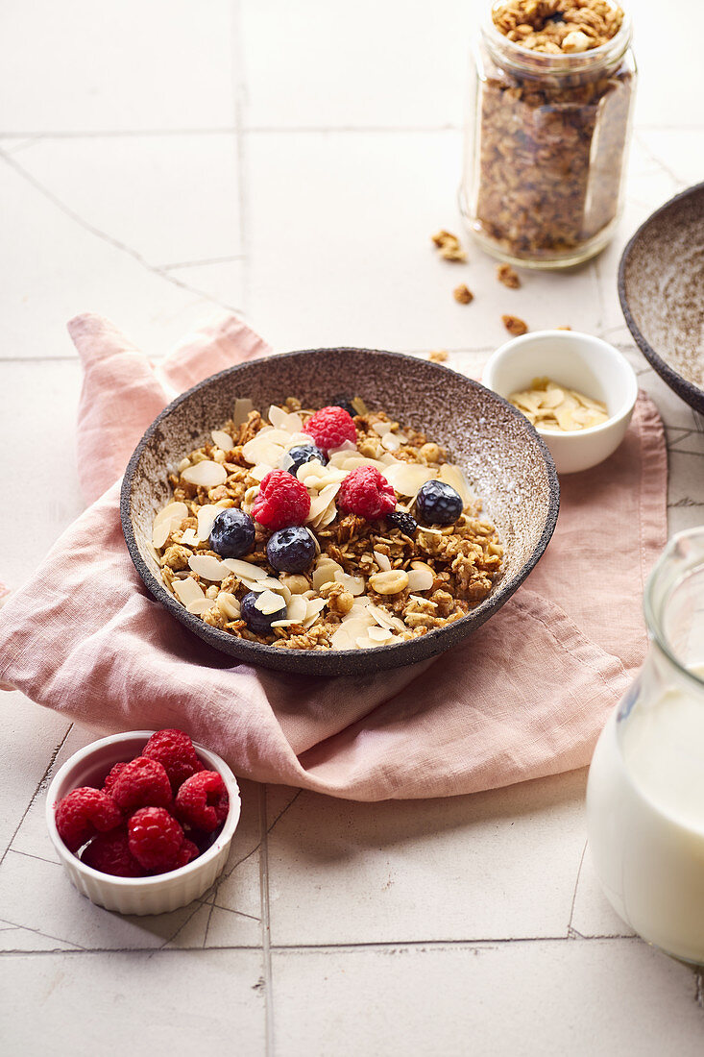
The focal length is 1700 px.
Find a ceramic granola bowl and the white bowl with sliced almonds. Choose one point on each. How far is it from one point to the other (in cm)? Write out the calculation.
Ceramic granola bowl: at (406, 400), depth ≈ 75.3 cm
White bowl with sliced almonds: at (568, 392), depth ≈ 78.9 cm
Gap across the image ≈ 7.6 cm
Depth gap = 78.9 − 75.3 = 3.6 cm
Total distance = √(gap across the image² + depth gap²) = √(7.6² + 3.6²) = 8.4 cm
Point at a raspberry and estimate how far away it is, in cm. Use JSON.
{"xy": [84, 816], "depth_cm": 59.3}
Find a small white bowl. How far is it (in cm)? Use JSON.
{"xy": [137, 887], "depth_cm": 59.0}
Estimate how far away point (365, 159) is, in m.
0.973
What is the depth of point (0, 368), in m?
0.830
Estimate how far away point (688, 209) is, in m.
0.828
